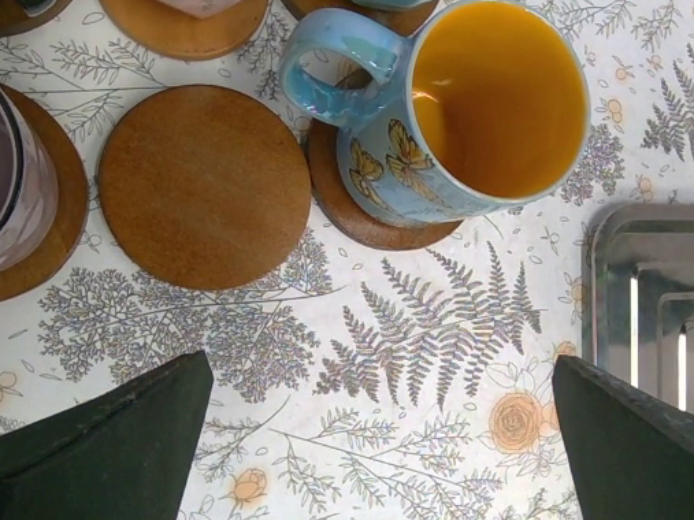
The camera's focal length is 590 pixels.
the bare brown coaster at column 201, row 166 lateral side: left
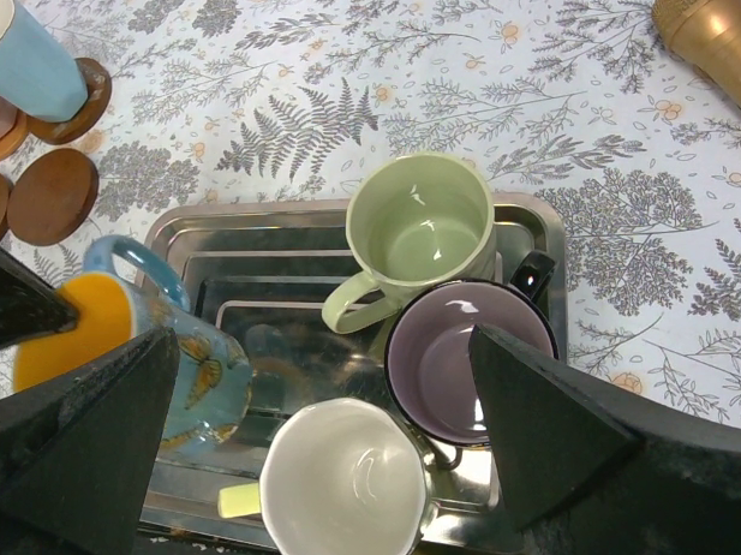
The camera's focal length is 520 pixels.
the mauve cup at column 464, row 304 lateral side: right
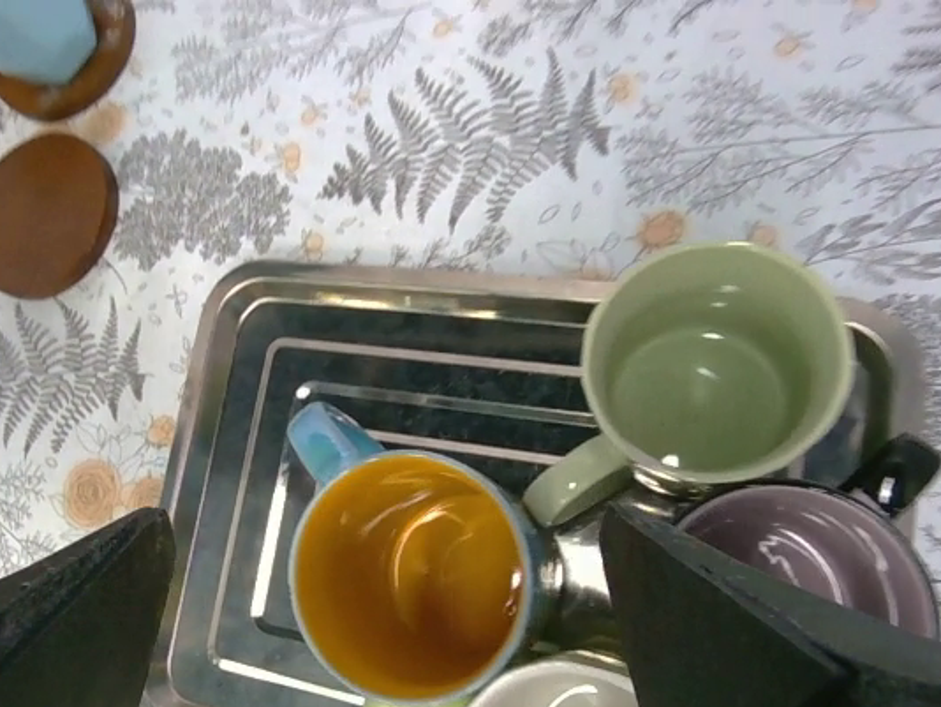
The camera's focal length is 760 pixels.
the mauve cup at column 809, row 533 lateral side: right
